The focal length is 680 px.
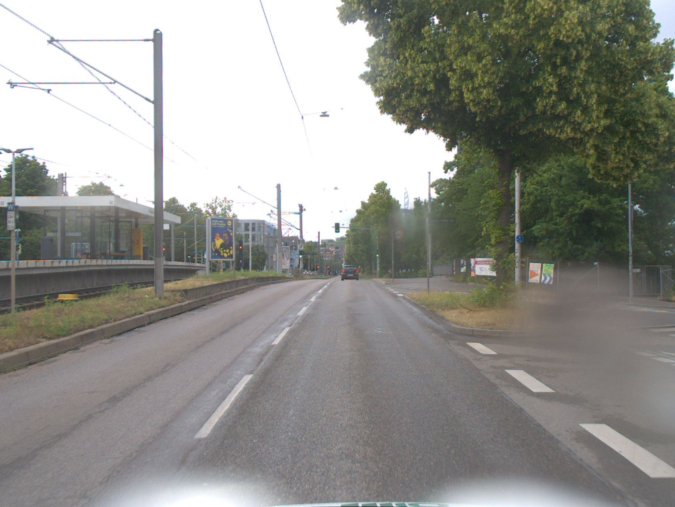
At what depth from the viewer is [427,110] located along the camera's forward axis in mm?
15403

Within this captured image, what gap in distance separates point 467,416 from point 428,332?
6913 millimetres

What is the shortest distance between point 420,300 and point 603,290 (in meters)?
15.3

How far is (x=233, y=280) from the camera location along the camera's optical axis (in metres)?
29.0

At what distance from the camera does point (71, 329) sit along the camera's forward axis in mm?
11918

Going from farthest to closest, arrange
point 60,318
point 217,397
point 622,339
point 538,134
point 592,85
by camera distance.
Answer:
point 538,134 → point 592,85 → point 622,339 → point 60,318 → point 217,397

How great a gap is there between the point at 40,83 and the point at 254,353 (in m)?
12.9

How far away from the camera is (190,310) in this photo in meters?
19.5

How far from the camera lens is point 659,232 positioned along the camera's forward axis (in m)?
42.4

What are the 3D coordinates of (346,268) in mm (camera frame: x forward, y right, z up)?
(63652, 894, -1377)

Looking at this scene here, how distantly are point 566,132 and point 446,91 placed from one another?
2.82 m

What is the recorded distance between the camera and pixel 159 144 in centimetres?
1974

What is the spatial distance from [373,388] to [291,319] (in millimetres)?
8778

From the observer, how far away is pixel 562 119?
14431mm

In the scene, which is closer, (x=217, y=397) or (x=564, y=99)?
(x=217, y=397)

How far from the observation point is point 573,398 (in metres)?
7.15

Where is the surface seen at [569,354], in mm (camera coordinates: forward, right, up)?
(10505, 3614, -1501)

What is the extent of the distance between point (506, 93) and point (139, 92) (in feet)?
34.5

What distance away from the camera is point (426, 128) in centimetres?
1575

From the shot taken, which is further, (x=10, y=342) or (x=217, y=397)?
(x=10, y=342)

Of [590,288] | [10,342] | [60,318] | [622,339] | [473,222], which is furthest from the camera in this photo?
[473,222]

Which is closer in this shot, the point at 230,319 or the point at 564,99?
the point at 564,99

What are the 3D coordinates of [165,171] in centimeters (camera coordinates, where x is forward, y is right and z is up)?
(1984, -497, 226)
